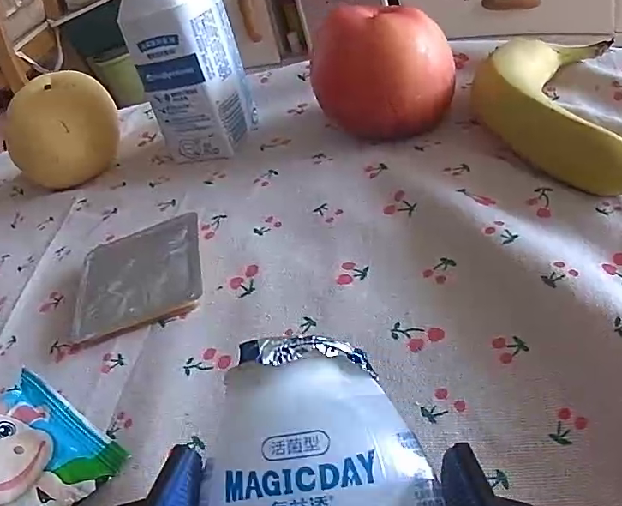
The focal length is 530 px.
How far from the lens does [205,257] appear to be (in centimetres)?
24.0

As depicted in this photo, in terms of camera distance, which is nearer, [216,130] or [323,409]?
[323,409]

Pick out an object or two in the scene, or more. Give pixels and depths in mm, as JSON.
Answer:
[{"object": "pear", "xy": [63, 128], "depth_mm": 301}, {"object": "banana", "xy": [555, 123], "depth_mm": 209}, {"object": "foil-topped flat packet", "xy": [140, 279], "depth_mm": 225}, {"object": "milk carton", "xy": [187, 46], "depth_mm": 259}, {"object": "apple", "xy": [381, 68], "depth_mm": 247}]

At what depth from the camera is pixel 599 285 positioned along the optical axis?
159mm

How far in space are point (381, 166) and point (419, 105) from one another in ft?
0.12

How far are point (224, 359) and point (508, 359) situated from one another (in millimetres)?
102

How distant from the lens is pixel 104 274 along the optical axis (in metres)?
0.23

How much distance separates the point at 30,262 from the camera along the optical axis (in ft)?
0.93

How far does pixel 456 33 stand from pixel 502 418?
1.24m

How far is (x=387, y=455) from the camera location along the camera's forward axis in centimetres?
10.0

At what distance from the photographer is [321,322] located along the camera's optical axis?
194 mm

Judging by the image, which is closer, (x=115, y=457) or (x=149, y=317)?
(x=115, y=457)

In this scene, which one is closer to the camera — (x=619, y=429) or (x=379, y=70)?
(x=619, y=429)

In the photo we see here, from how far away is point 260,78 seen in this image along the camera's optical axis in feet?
1.16

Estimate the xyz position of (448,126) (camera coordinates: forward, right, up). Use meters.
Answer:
(0.273, 0.073, 0.069)

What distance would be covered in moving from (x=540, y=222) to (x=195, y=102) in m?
0.19

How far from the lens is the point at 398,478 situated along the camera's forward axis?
9.7 cm

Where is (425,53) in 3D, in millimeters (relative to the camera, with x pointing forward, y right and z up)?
(248, 56, 101)
